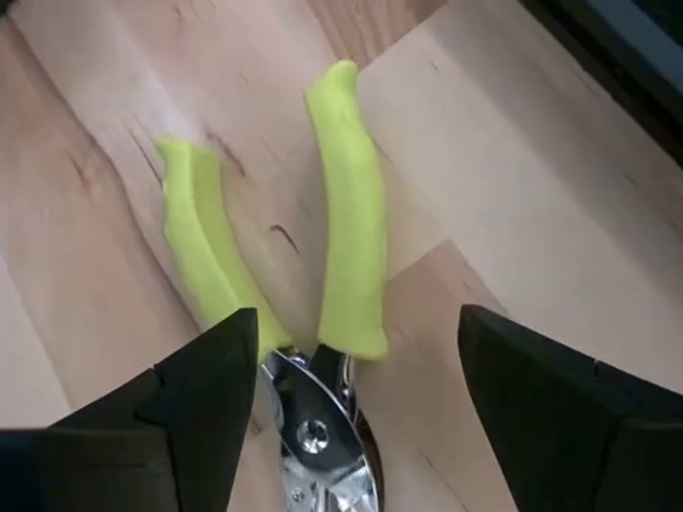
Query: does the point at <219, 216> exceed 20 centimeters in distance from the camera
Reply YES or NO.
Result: NO
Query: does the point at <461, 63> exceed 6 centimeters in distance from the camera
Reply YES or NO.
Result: YES
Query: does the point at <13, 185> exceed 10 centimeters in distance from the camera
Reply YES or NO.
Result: YES
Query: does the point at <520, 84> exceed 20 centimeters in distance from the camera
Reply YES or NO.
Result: NO
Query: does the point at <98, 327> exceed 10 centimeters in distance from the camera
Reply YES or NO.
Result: YES
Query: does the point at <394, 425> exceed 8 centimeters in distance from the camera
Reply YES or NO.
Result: YES
